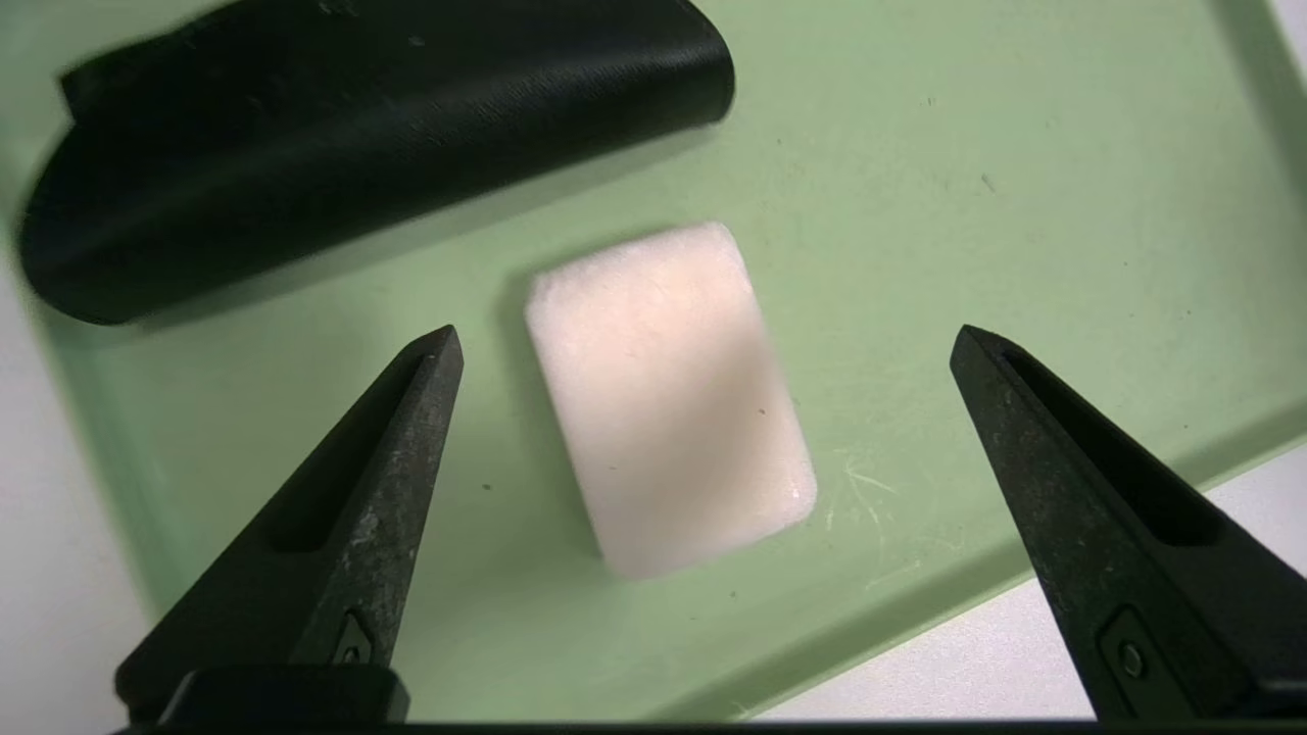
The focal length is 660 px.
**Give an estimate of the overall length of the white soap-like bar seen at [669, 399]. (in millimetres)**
It comes to about 84 mm.

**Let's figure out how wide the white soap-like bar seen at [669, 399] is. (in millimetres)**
Around 59 mm across.

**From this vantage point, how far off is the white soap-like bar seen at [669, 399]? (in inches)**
Somewhere near 6.6 in.

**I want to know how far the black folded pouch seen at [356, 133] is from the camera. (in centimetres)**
Estimated at 16.1 cm.

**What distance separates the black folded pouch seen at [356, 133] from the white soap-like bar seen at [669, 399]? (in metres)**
Straight line: 0.101 m.

